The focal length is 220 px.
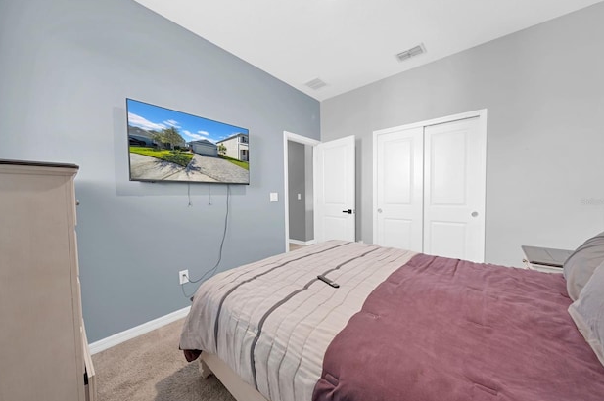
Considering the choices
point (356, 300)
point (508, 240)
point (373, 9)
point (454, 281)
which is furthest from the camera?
point (508, 240)

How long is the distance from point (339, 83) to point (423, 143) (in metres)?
1.49

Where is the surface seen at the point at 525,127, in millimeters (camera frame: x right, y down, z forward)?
(2297, -750, 2218)

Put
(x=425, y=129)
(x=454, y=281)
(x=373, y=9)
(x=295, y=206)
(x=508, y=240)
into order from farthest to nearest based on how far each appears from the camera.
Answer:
(x=295, y=206), (x=425, y=129), (x=508, y=240), (x=373, y=9), (x=454, y=281)

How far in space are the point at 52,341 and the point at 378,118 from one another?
11.8ft

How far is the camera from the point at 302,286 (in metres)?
1.13

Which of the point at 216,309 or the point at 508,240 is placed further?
the point at 508,240

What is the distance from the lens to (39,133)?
1.43 m

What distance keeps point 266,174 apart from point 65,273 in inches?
87.9

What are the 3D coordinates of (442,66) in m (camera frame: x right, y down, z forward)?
(1.74, -1.64, 2.66)

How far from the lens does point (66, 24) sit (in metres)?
1.52

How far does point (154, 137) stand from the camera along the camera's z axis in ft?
6.15

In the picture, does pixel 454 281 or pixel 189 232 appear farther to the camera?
pixel 189 232

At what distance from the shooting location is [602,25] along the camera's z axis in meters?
1.88

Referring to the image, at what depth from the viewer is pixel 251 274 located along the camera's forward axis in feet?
4.16

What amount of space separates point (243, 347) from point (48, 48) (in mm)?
2258

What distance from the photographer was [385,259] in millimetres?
1563

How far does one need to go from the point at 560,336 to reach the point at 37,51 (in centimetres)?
305

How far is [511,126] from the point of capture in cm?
229

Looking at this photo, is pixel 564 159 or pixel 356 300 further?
pixel 564 159

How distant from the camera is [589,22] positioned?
6.34 feet

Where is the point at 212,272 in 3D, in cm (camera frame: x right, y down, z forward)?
(-97, 79, 235)

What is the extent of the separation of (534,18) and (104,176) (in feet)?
13.4
